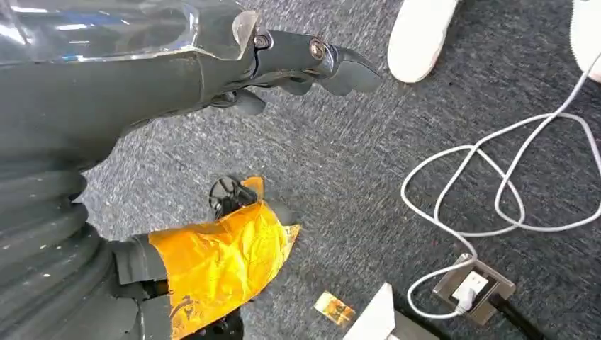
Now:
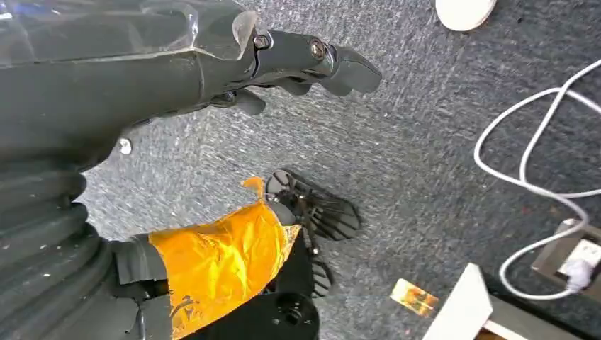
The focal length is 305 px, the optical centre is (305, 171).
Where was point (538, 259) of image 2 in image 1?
[439, 284]
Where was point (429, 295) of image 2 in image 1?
[348, 308]
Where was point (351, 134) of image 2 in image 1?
[298, 154]
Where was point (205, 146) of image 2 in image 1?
[153, 140]
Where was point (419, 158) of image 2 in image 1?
[356, 185]
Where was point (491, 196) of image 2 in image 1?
[410, 227]
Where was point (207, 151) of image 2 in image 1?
[154, 146]
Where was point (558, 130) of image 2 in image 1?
[466, 180]
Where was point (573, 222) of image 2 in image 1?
[468, 256]
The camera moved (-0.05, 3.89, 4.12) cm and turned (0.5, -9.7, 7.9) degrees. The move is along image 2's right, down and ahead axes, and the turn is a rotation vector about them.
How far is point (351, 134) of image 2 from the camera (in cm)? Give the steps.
In image 1: (298, 154)
Lens distortion: small
Corrected for the turn = (298, 154) rotated by (-0.5, 9.7, -7.9) degrees = (348, 154)
Parallax in y = 154 - 134 = 20 px
Pixels from centre = 154 - 171 = -17 px
Depth = (focal length * move down - pixels from centre * move ahead) / parallax = (305 * 3.89 - (-17) * 4.12) / 20 = (1186.45 - (-70.04)) / 20 = 1256.49 / 20 = 62.8 cm
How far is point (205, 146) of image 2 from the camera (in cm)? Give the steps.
In image 1: (153, 140)
Lens distortion: small
Corrected for the turn = (153, 140) rotated by (-0.5, 9.7, -7.9) degrees = (211, 161)
Parallax in y = 161 - 146 = 15 px
Pixels from centre = 161 - 171 = -10 px
Depth = (focal length * move down - pixels from centre * move ahead) / parallax = (305 * 3.89 - (-10) * 4.12) / 15 = (1186.45 - (-41.2)) / 15 = 1227.65 / 15 = 81.8 cm
